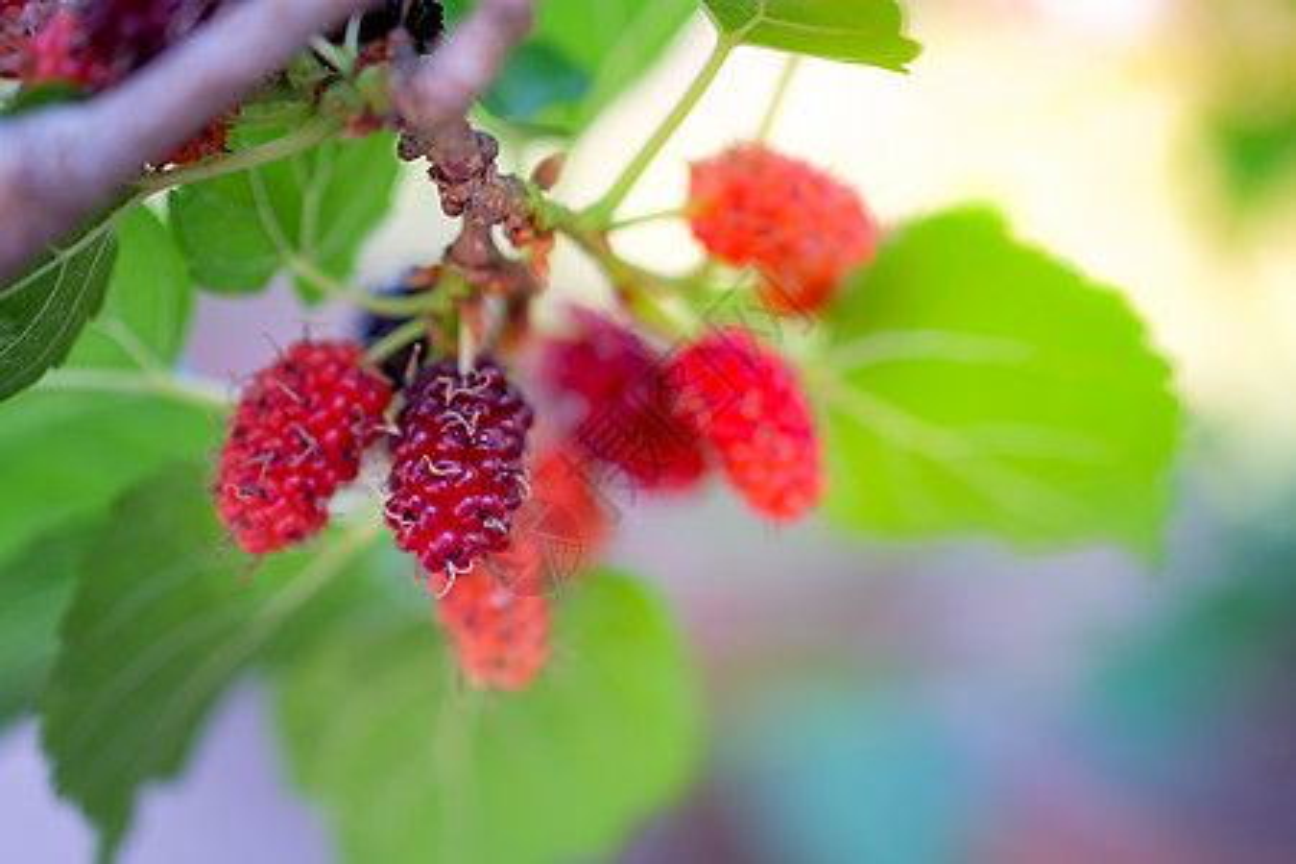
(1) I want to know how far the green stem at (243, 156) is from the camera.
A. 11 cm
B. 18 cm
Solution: B
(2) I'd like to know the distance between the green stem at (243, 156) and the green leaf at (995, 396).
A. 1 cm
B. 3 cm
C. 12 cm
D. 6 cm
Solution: C
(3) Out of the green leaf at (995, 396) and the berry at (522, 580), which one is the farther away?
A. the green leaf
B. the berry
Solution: A
